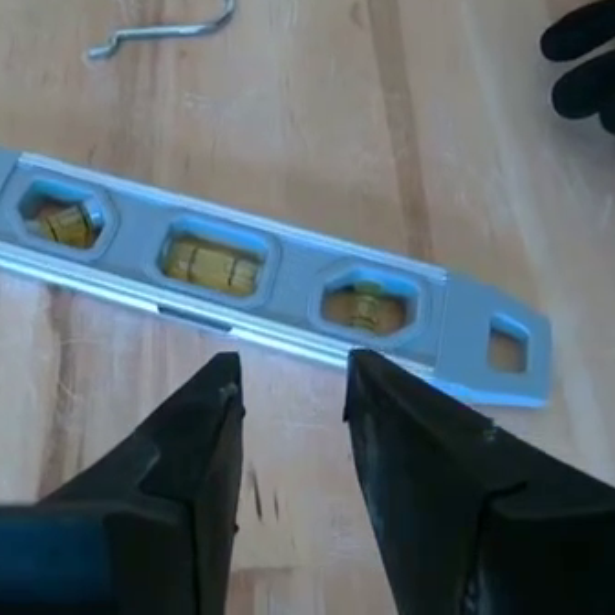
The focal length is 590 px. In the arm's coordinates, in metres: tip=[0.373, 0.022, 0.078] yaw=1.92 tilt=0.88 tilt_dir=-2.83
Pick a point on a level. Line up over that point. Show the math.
Level: pixel (222, 271)
Spot straight below the gripper: (259, 474)
Error right in the image ≈ -0.012 m
Error up in the image ≈ 0.063 m
Image right, in the arm's axes = (cos(yaw), sin(yaw)) = (cos(1.92), sin(1.92)) = (-0.342, 0.940)
Image up, in the arm's axes = (-sin(yaw), cos(yaw)) = (-0.940, -0.342)
Move = error right × image right + error up × image up = -0.012 × (-0.342, 0.940) + 0.063 × (-0.940, -0.342) = (-0.055, -0.033) m
New position = tip + move = (0.373, 0.022) + (-0.055, -0.033) = (0.318, -0.011) m
Distance to move = √((-0.055)² + (-0.033)²) = 0.064 m
Lined up to begin with (within 0.02 m)? 0.064 ≥ 0.02, so no
